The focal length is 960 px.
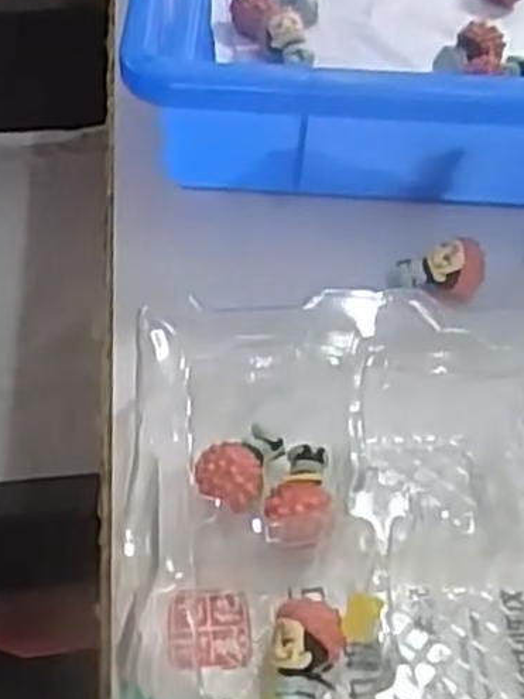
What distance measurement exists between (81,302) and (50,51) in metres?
0.188

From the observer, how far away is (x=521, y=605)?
27.0 cm

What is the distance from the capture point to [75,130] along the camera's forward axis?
0.785 meters

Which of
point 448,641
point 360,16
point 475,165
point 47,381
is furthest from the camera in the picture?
point 47,381

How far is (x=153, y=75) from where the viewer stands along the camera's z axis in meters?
0.312

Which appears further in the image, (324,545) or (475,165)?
(475,165)

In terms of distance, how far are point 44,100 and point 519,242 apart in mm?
512

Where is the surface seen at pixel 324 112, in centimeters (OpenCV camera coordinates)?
(2.0, -7.7, 31.8)

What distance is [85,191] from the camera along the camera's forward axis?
0.758 m

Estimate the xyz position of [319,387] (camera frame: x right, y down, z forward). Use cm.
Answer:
(1.8, 1.2, 30.2)

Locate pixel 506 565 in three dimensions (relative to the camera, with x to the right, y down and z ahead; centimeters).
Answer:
(7.1, 6.3, 27.5)

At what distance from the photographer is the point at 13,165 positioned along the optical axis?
75.1 centimetres

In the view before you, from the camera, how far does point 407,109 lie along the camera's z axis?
0.318 metres

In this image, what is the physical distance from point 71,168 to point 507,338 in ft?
1.719

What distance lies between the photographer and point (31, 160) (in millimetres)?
772

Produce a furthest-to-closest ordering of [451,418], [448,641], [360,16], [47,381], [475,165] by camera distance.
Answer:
1. [47,381]
2. [360,16]
3. [475,165]
4. [451,418]
5. [448,641]

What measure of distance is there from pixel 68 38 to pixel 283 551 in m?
0.553

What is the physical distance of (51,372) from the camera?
70.0 cm

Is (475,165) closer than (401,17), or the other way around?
(475,165)

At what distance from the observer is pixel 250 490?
0.271 m

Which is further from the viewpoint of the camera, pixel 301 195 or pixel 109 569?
pixel 301 195

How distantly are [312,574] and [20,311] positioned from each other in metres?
0.499
